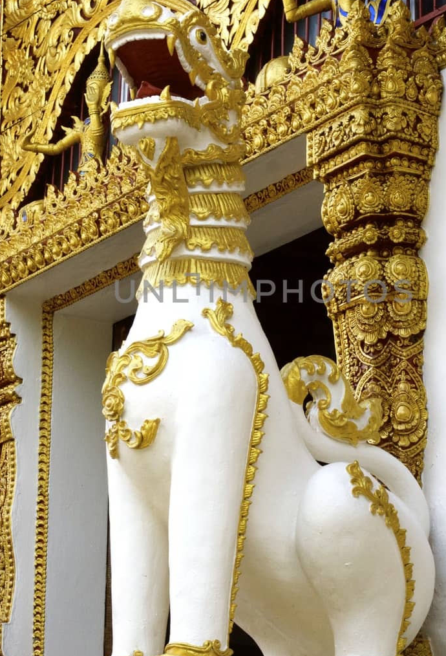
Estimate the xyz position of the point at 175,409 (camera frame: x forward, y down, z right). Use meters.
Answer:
(3.39, 0.17, -0.10)

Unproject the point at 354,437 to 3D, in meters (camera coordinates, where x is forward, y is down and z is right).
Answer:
(3.73, 0.25, 0.30)

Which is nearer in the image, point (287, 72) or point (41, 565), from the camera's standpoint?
point (287, 72)

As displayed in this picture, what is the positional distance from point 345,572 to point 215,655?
1.13 ft

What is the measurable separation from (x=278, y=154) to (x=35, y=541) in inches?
70.7

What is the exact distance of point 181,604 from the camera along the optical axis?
3.30 metres

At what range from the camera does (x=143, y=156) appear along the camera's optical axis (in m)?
3.60

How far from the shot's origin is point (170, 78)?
11.9 ft

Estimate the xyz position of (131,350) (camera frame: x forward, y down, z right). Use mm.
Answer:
(3473, 48, -196)

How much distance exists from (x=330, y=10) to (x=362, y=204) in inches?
34.2

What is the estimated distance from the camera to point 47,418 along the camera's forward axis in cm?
574

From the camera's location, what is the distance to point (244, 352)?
3483 millimetres

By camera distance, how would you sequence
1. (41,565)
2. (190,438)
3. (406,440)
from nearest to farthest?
1. (190,438)
2. (406,440)
3. (41,565)

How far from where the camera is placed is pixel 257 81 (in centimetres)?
475

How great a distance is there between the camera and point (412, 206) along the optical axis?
13.5ft

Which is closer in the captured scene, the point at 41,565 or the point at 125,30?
the point at 125,30

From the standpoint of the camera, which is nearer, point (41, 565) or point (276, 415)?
point (276, 415)

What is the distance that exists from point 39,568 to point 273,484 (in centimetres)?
230

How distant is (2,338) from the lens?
576 centimetres

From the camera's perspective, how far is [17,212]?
594 centimetres

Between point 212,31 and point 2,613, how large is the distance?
2.53 meters

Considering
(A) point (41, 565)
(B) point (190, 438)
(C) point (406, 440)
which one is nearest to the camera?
(B) point (190, 438)

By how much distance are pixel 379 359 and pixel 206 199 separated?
0.70 metres
